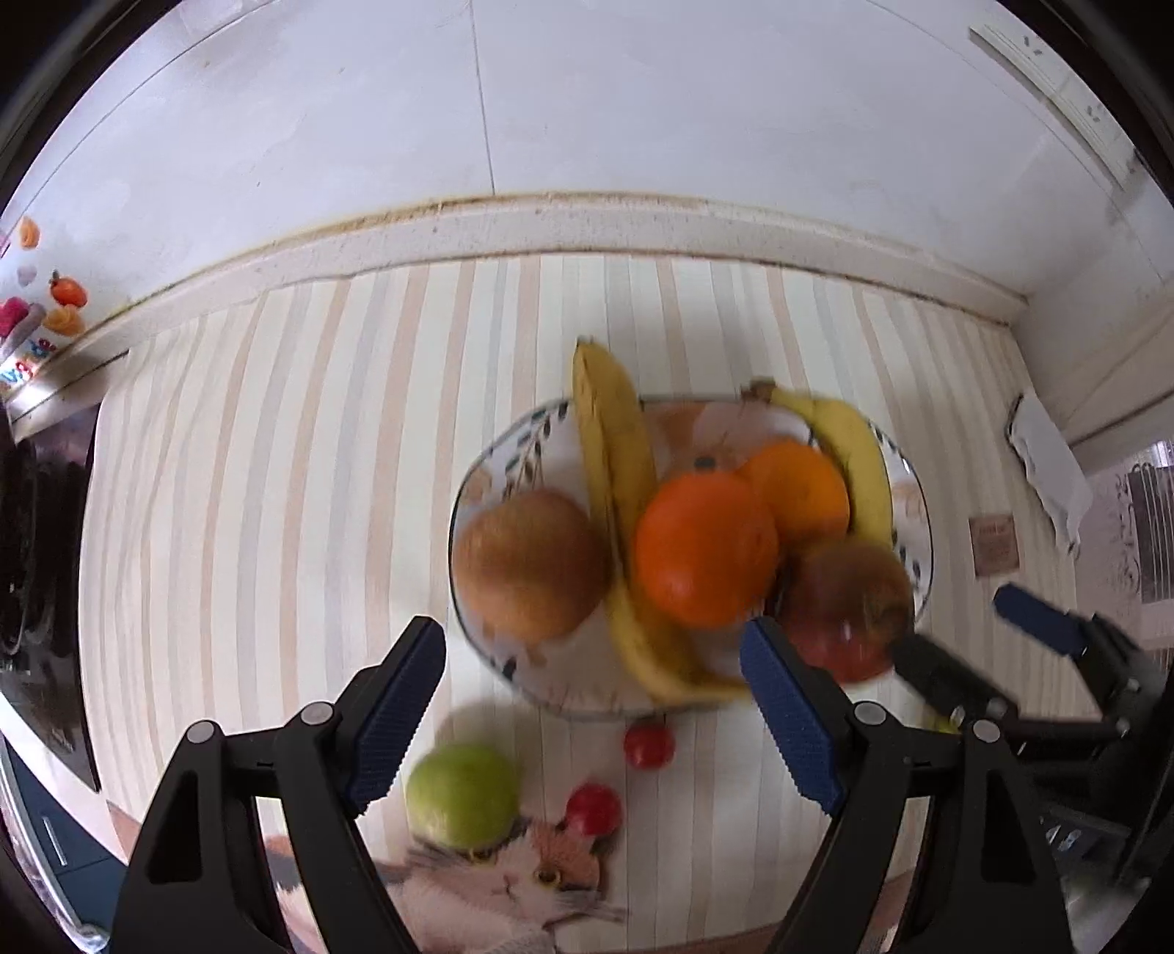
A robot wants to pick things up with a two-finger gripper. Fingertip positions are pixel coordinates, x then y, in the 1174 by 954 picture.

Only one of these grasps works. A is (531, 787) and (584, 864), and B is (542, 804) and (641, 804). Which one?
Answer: B

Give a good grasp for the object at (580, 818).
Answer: [[545, 809], [638, 798]]

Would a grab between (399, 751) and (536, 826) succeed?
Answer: Yes

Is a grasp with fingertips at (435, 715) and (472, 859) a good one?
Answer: Yes

